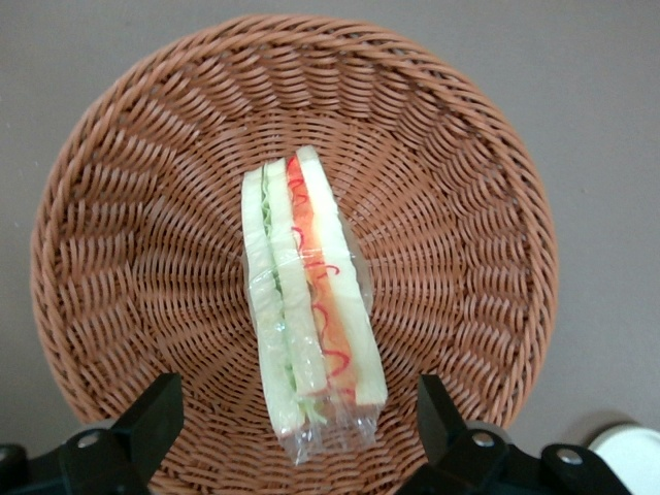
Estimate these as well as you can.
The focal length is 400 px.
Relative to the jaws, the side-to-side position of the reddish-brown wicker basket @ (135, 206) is 11.3 centimetres left.
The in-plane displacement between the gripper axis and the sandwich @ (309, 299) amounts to 0.2 centimetres right and 3.1 centimetres up.
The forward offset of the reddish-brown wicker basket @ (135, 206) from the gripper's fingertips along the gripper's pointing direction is 10.4 centimetres.
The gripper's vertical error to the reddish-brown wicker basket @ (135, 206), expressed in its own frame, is 6.6 centimetres up.
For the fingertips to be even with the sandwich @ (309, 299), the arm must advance 1.3 centimetres.
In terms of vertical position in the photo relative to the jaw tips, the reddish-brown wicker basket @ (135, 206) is further up.
